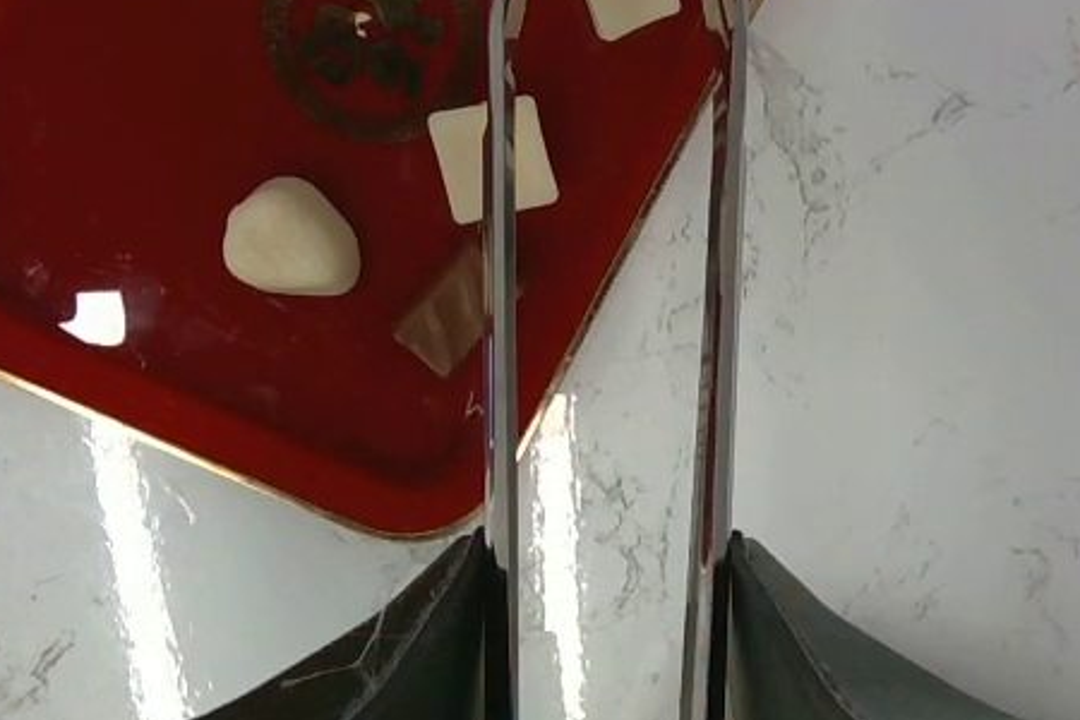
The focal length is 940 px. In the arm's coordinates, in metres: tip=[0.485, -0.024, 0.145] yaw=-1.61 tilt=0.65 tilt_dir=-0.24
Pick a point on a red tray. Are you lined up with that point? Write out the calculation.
Red tray: pixel (106, 82)
Spot straight below the gripper: (548, 420)
Offset right in the image ≈ -0.108 m
Offset up in the image ≈ 0.087 m
Image right, in the arm's axes = (cos(yaw), sin(yaw)) = (cos(-1.61), sin(-1.61)) = (-0.039, -0.999)
Image up, in the arm's axes = (-sin(yaw), cos(yaw)) = (0.999, -0.039)
Move = offset right × image right + offset up × image up = -0.108 × (-0.039, -0.999) + 0.087 × (0.999, -0.039) = (0.091, 0.104) m
Goal = tip + move = (0.485, -0.024) + (0.091, 0.104) = (0.576, 0.080) m
Distance to move = √(0.091² + 0.104²) = 0.138 m
Lined up (within 0.02 m)? 0.138 ≥ 0.02, so no
